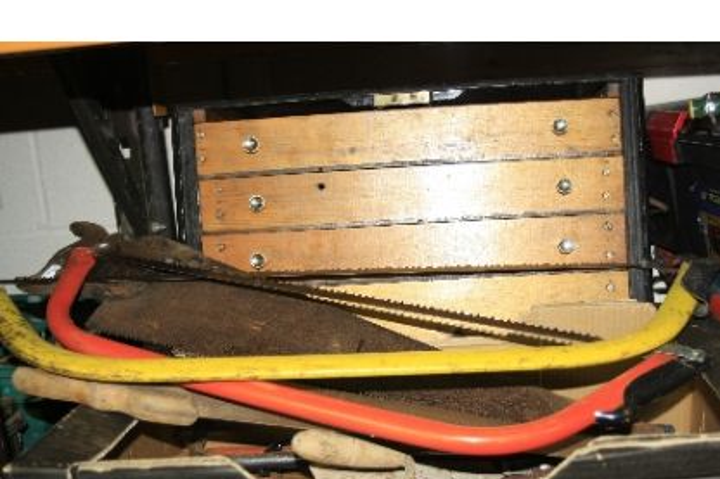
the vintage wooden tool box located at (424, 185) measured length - 50.3cm
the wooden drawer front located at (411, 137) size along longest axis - 45.5cm
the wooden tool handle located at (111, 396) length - 15.9cm
